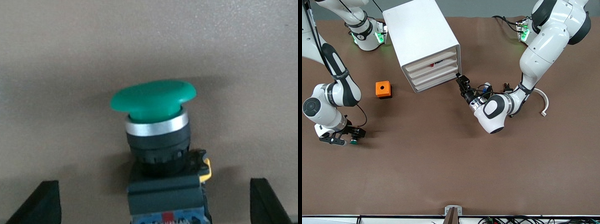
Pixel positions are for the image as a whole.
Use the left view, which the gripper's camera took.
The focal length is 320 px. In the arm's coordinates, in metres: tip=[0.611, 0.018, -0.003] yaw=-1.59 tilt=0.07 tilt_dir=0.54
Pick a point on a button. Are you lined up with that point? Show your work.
Button: pixel (158, 150)
Where the gripper would land: (155, 185)
Offset right in the image ≈ 0.005 m
Offset up in the image ≈ 0.024 m
Image right, in the arm's axes = (cos(yaw), sin(yaw)) = (cos(-1.59), sin(-1.59)) = (-0.019, -1.000)
Image up, in the arm's axes = (-sin(yaw), cos(yaw)) = (1.000, -0.019)
Move = offset right × image right + offset up × image up = 0.005 × (-0.019, -1.000) + 0.024 × (1.000, -0.019) = (0.024, -0.005) m
Goal = tip + move = (0.611, 0.018) + (0.024, -0.005) = (0.635, 0.013) m
Distance to move = √(0.024² + (-0.005)²) = 0.025 m
Lined up (within 0.02 m)? 0.025 ≥ 0.02, so no
